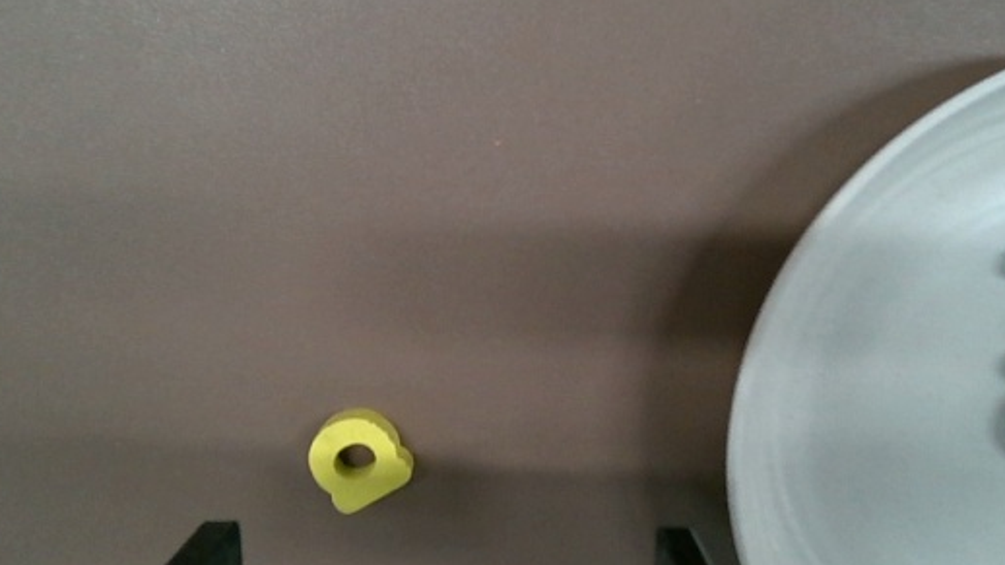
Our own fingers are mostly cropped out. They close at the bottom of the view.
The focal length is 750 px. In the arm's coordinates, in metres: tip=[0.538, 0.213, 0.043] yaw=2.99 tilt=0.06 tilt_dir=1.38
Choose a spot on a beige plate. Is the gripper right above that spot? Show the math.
Beige plate: at (887, 387)
Spot straight below the gripper: (463, 456)
Offset right in the picture ~ 0.116 m
Offset up in the picture ~ 0.021 m
Picture right, in the arm's axes = (cos(yaw), sin(yaw)) = (cos(2.99), sin(2.99)) = (-0.989, 0.151)
Picture up, in the arm's axes = (-sin(yaw), cos(yaw)) = (-0.151, -0.989)
Move = offset right * picture right + offset up * picture up = 0.116 * (-0.989, 0.151) + 0.021 * (-0.151, -0.989) = (-0.118, -0.003) m
Target = tip + move = (0.538, 0.213) + (-0.118, -0.003) = (0.420, 0.210) m
Length of the move = sqrt((-0.118)**2 + (-0.003)**2) = 0.118 m
Lined up (within 0.02 m)? 0.118 >= 0.02, so no
